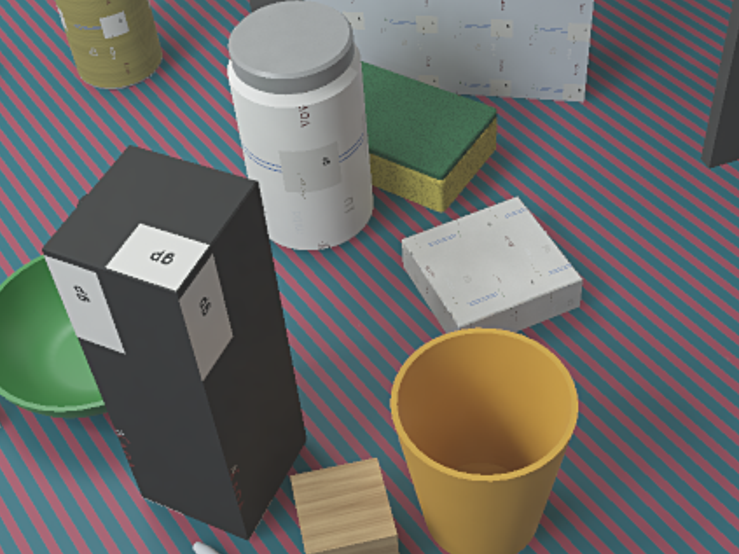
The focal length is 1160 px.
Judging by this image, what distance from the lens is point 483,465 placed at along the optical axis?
62.9 centimetres

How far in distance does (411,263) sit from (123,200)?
254 millimetres

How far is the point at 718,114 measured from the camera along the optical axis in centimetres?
55.7

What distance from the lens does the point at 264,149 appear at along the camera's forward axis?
0.68 m

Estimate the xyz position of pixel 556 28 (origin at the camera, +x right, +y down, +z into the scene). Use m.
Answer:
(0.126, -0.167, 0.782)

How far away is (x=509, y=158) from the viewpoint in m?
0.79

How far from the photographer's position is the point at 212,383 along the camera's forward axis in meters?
0.51

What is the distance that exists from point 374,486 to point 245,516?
0.07 m

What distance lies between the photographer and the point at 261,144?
0.68 m

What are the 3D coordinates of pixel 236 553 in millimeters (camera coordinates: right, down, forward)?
(-70, 146, 607)

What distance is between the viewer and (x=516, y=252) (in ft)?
2.29

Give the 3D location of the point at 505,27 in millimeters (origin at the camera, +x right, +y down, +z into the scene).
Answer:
(92, -169, 788)

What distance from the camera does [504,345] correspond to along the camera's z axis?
56.9cm

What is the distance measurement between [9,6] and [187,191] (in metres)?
0.54

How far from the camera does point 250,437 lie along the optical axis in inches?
22.55

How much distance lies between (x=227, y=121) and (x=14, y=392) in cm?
27.2
